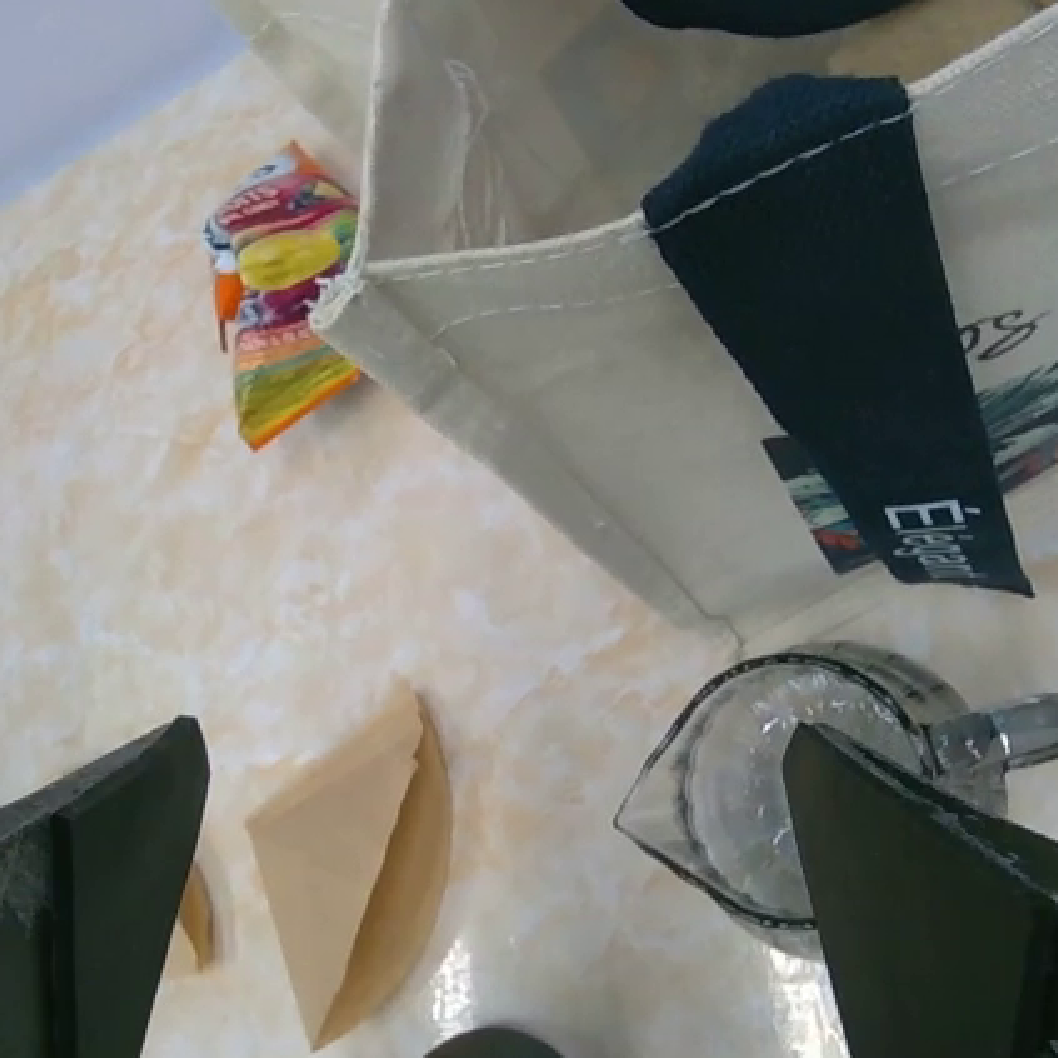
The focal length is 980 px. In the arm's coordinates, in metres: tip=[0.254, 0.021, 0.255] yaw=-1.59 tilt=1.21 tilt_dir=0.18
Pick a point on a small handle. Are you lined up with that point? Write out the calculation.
Small handle: at (1046, 726)
Going straight down, the gripper lands at: (806, 831)
Offset right in the image ≈ 0.081 m
Offset up in the image ≈ 0.024 m
Image right, in the arm's axes = (cos(yaw), sin(yaw)) = (cos(-1.59), sin(-1.59)) = (-0.019, -1.000)
Image up, in the arm's axes = (-sin(yaw), cos(yaw)) = (1.000, -0.019)
Move = offset right × image right + offset up × image up = 0.081 × (-0.019, -1.000) + 0.024 × (1.000, -0.019) = (0.022, -0.081) m
New position = tip + move = (0.254, 0.021) + (0.022, -0.081) = (0.276, -0.060) m
Length of the move = √(0.022² + (-0.081)²) = 0.084 m
Lined up (within 0.02 m)? 0.084 ≥ 0.02, so no
